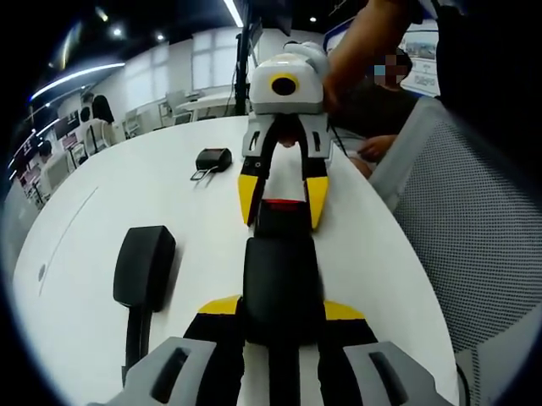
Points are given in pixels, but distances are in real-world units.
Prompt: Straight-line distance, point (417, 279) to point (272, 299)?
Response: 14.3 centimetres

Prompt: How far is point (180, 303) from point (392, 183)?
Response: 30.5 centimetres

Prompt: So how far away from us is point (392, 183) in this picture?
Response: 23.6 centimetres

Prompt: depth of point (417, 279)
Response: 13.0 centimetres

Prompt: Can you measure point (151, 342) to point (370, 252)?
Response: 20.9 centimetres

